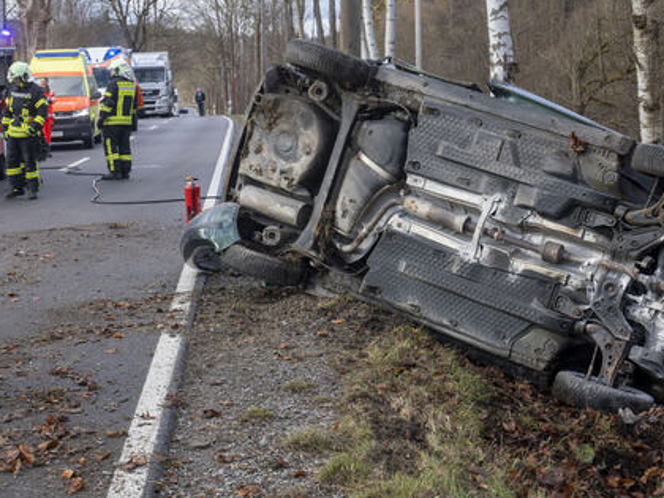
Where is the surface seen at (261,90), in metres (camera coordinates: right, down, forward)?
(-0.50, -1.12, 6.48)

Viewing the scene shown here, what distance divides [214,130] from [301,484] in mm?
25393

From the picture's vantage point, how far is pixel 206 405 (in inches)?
189

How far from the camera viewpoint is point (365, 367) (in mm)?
5316

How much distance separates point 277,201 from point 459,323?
1.71 m

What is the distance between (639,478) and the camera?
14.6 ft

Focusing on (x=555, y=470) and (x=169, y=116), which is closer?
(x=555, y=470)

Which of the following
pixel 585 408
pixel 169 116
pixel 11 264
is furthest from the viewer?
pixel 169 116

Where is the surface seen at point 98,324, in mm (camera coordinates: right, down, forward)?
(-1637, 533, 6400)

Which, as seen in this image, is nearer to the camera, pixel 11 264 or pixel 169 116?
pixel 11 264

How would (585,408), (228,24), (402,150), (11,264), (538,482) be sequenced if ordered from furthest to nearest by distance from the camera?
(228,24)
(11,264)
(402,150)
(585,408)
(538,482)

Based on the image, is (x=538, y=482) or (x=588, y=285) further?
(x=588, y=285)

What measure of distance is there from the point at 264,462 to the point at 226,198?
3117mm

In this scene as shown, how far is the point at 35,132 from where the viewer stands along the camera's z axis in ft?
42.3

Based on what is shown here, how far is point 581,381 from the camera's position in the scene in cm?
483

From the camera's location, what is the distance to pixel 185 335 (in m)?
6.04

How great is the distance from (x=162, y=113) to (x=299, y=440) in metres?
42.4

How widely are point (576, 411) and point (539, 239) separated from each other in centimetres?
95

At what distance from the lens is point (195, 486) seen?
3843mm

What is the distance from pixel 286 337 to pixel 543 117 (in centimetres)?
216

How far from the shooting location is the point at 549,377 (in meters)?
5.17

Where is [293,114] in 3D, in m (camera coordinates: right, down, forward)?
(-0.27, -0.94, 6.41)

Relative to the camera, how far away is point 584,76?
19678 millimetres
